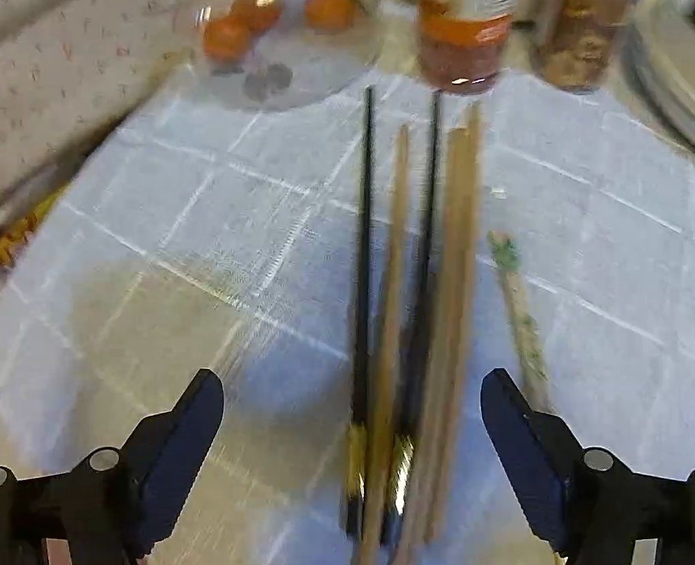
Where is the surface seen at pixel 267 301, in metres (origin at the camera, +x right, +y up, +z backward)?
(-0.040, -0.010, -0.208)

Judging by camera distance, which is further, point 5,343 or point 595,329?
point 5,343

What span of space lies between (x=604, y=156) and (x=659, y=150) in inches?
2.03

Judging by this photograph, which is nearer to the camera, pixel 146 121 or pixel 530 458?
pixel 530 458

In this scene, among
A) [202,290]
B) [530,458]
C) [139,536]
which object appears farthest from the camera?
[202,290]

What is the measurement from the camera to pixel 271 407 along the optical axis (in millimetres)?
189

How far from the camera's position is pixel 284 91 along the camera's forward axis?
259mm

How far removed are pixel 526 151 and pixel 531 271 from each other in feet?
0.253

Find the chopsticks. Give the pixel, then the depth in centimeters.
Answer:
(420, 324), 19.3 centimeters

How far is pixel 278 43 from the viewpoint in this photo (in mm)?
279

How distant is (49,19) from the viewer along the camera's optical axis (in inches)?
11.71

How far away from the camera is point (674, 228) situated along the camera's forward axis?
0.637 feet

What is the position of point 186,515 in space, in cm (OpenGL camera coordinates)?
(-7.9, -11.6, -17.3)

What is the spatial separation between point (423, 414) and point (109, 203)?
0.234m

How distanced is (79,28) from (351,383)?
0.463 meters

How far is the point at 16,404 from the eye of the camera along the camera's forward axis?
0.202 metres

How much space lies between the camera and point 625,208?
20.3 centimetres

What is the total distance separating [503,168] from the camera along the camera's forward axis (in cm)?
22.0
